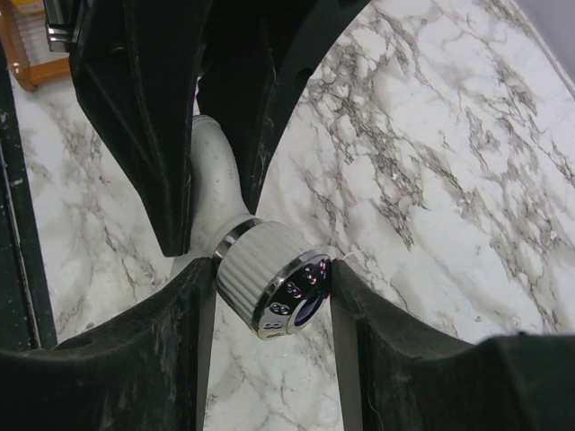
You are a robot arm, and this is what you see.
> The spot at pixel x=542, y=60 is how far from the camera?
22.0 inches
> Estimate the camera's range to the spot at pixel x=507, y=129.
20.1 inches
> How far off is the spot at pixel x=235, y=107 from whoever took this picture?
6.0 inches
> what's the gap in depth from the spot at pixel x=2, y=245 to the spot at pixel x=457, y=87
5.1 inches
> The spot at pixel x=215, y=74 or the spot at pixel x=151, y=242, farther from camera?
the spot at pixel x=151, y=242
